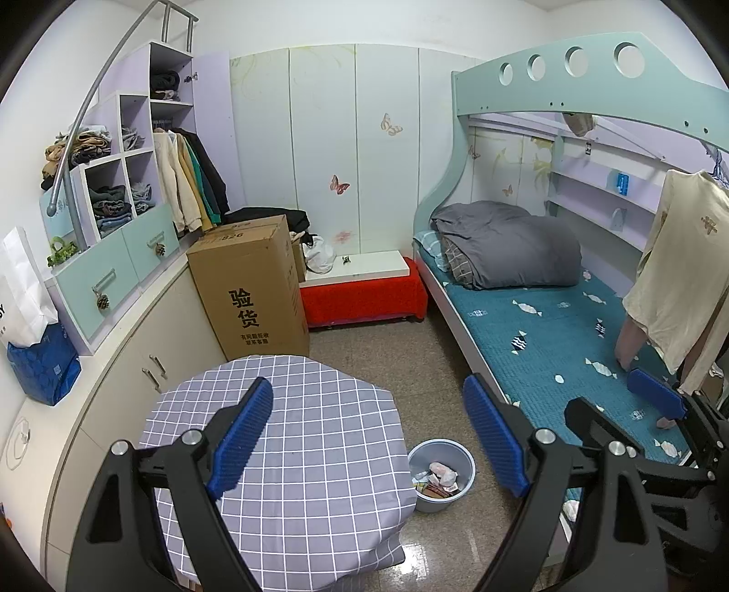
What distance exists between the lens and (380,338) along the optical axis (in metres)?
1.785

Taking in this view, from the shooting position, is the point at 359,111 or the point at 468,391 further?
the point at 359,111

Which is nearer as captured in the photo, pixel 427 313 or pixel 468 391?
pixel 468 391

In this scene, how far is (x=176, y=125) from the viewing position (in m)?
1.170

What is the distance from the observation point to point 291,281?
1.359 m

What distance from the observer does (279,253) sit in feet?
3.849

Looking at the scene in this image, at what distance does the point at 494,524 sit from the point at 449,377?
851mm

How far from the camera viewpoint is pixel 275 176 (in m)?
1.579

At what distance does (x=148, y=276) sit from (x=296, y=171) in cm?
109.2

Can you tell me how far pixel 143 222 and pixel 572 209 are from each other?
2543 millimetres

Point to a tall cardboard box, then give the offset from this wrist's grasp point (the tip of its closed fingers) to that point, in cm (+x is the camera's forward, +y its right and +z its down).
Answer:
(250, 291), offset (107.5, -52.9, -9.3)

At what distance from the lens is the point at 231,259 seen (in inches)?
43.18

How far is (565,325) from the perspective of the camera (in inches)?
43.80

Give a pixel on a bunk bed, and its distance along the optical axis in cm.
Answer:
(569, 328), 108.7 cm

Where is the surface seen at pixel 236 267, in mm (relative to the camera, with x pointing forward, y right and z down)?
(1125, -566, -160)

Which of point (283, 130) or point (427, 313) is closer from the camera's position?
point (283, 130)

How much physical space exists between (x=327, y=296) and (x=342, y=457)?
128.6 centimetres

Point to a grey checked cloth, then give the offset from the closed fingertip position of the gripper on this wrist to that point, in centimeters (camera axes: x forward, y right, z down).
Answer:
[291,437], offset (35.2, -14.3, 22.1)

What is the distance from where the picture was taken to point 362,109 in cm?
141.2

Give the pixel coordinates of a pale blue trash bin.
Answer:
(440, 474)

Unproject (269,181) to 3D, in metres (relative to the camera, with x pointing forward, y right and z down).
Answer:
(1.587, -0.621, -0.785)
